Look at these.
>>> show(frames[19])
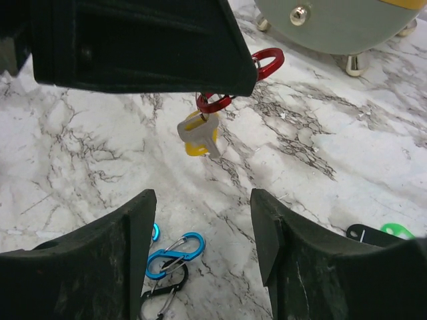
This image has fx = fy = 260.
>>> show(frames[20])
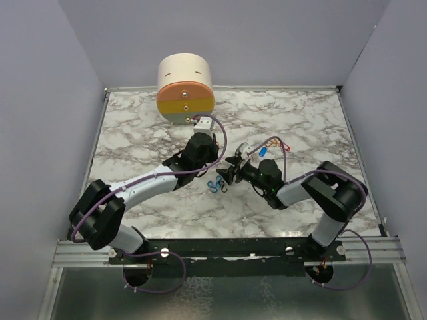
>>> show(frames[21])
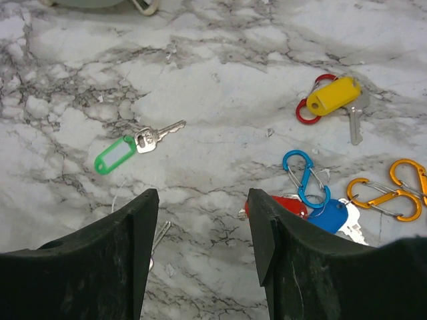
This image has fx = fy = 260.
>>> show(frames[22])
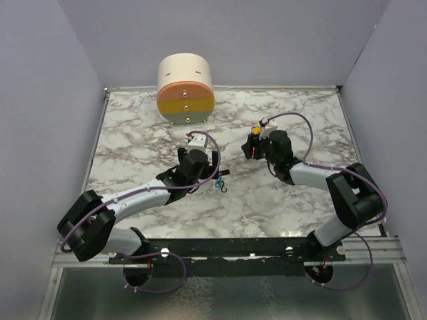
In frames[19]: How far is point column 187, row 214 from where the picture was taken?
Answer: 23.4 centimetres, roughly.
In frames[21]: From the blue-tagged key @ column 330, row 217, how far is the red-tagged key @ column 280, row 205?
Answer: About 10.6 centimetres.
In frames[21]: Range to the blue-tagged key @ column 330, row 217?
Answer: 19.8 centimetres or so.
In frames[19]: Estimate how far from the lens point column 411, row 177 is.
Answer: The camera is 24.3 centimetres from point column 411, row 177.
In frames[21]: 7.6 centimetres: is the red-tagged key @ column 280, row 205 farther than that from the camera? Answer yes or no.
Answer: Yes.
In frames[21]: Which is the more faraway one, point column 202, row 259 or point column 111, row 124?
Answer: Point column 111, row 124 is farther.
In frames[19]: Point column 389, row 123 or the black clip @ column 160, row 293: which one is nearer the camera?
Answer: That's the black clip @ column 160, row 293.
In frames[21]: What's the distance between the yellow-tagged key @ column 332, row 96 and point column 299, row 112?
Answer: That's roughly 2.9 centimetres.
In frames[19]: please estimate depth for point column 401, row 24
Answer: Estimated at 24.6 centimetres.
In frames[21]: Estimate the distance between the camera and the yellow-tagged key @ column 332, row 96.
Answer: It's about 21.8 centimetres away.
